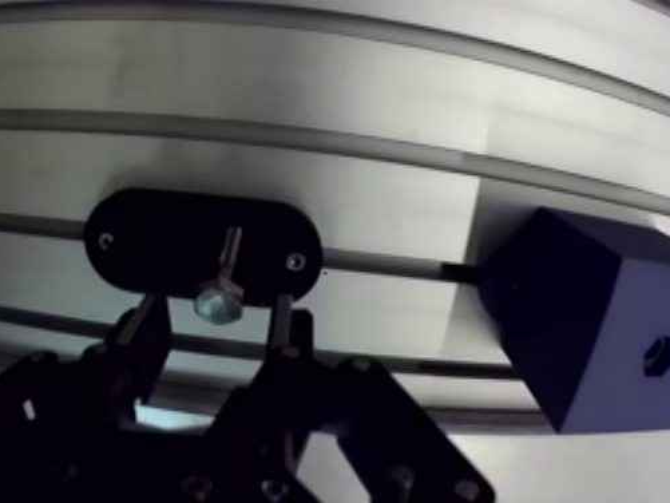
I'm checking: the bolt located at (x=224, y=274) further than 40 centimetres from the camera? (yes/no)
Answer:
No.
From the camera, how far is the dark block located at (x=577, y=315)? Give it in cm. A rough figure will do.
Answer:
18
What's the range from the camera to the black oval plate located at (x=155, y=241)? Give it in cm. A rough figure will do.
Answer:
20
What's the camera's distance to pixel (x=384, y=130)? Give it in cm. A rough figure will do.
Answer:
21
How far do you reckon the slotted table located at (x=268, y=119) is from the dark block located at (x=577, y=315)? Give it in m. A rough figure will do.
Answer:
0.14
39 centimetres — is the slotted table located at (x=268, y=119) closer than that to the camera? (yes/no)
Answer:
Yes.
